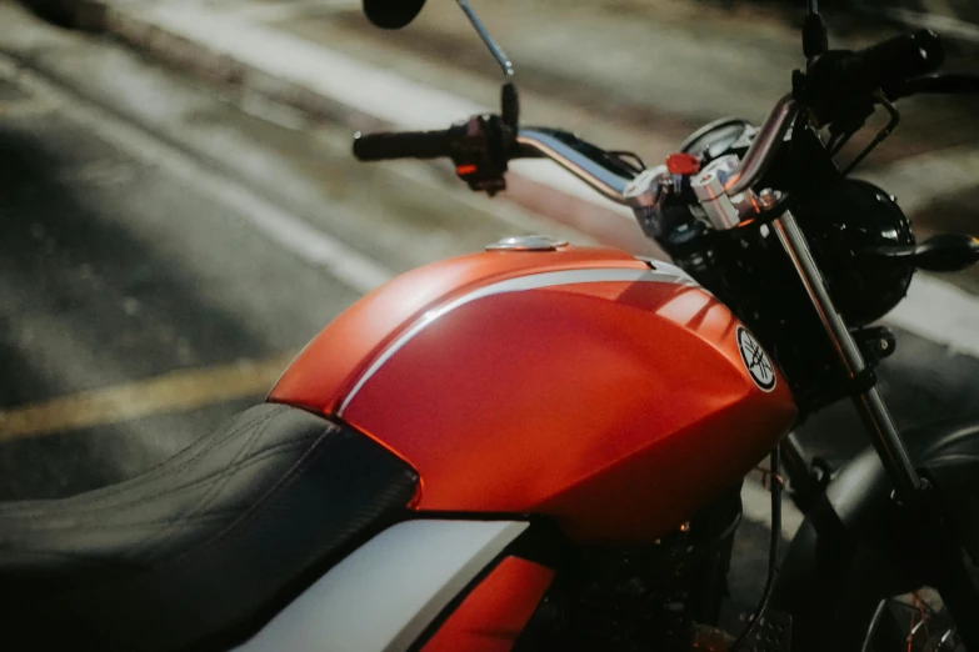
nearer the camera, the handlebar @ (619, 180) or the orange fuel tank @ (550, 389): the orange fuel tank
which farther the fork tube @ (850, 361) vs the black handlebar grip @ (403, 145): the black handlebar grip
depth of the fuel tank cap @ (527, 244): 1.43 m
